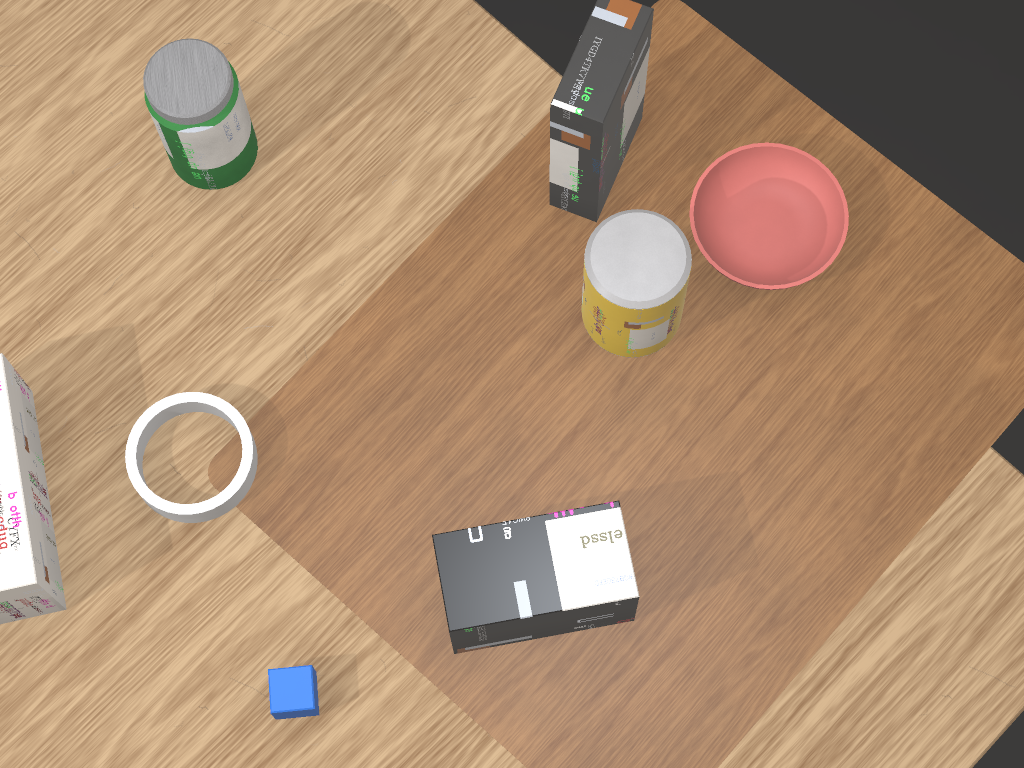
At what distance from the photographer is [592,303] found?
1.39 metres

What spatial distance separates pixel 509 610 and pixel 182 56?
0.45 metres

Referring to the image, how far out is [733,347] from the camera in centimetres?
145.2

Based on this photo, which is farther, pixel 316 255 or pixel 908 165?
pixel 908 165

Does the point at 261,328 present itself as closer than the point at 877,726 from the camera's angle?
No

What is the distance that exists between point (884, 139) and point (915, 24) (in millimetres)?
151

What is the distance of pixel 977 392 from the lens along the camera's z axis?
1438mm

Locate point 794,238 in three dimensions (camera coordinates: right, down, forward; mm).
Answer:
(211, -109, 1474)

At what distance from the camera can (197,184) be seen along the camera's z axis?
1486mm

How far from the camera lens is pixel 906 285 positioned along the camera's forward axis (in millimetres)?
1465

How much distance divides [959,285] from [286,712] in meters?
0.58

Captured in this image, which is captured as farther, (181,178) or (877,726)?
(181,178)

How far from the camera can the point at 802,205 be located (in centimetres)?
148.1

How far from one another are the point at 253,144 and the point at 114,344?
0.18m

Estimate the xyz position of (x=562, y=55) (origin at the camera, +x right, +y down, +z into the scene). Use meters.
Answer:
(0.058, -0.377, 2.263)

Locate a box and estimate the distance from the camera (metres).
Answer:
[598, 106], 1.326 metres

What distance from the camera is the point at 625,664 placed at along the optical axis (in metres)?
1.38

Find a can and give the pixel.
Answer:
(635, 282)

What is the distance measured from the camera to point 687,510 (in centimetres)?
141.4
